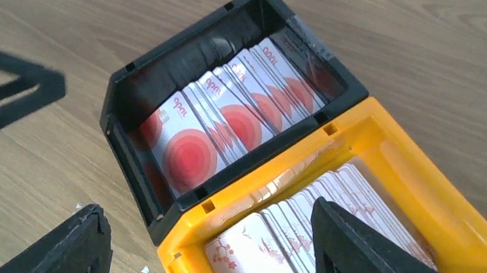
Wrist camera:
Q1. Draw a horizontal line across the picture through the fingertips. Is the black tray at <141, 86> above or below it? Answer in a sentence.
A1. The black tray at <141, 86> appears above the fingertips in the picture.

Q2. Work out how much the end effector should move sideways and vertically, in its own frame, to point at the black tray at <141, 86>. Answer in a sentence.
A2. Aligning the claw with the black tray at <141, 86> in the tool frame takes 5.5 cm to the left and 3.6 cm down.

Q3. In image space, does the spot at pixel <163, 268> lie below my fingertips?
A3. Yes.

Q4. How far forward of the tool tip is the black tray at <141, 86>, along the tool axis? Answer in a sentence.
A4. To be level with the black tray at <141, 86>, the gripper must still advance 18.2 cm.

